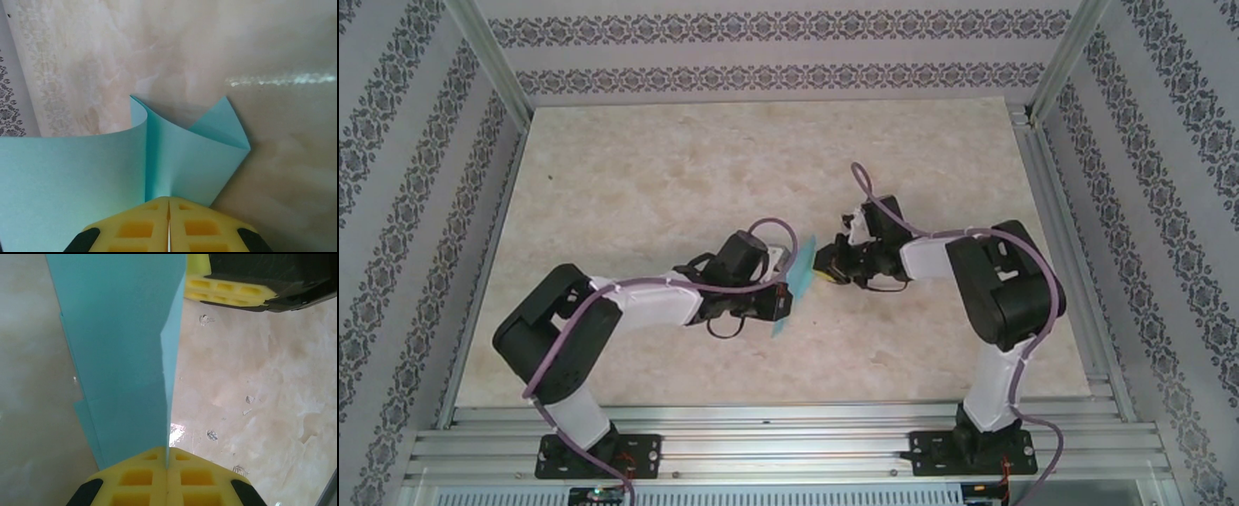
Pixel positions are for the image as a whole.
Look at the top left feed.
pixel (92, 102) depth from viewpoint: 17.1 centimetres
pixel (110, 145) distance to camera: 7.1 centimetres
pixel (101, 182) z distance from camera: 7.5 centimetres
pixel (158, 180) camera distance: 9.1 centimetres
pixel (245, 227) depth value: 6.3 centimetres
